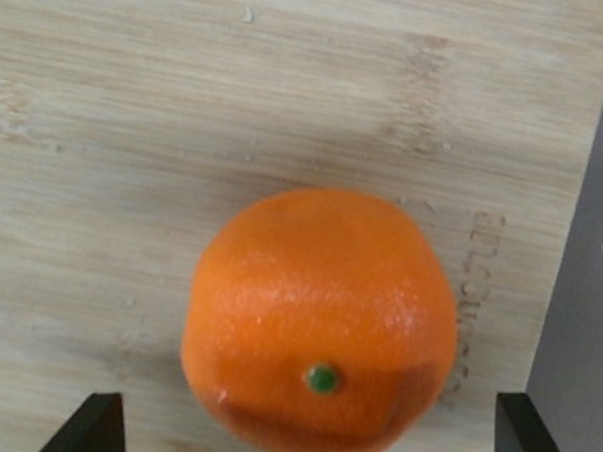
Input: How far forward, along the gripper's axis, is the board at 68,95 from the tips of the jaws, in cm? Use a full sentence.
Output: Ignoring sideways offset, the board at 68,95 is ahead of the fingertips along the gripper's pointing direction by 3.7 centimetres.
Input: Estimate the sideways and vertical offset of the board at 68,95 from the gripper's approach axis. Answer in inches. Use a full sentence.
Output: The alignment correction needed for the board at 68,95 in the gripper's own frame is 3.0 inches to the left and 3.2 inches up.
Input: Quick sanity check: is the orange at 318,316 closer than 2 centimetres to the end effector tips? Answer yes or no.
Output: No
